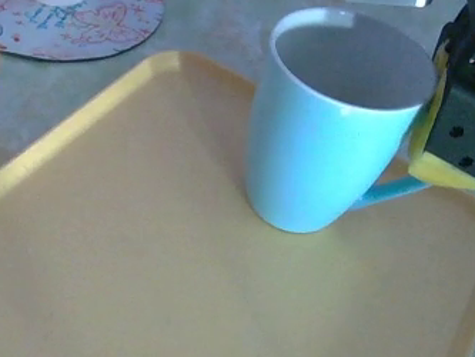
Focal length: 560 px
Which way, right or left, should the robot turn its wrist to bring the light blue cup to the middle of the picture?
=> Right
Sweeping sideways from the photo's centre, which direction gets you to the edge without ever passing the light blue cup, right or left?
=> Left
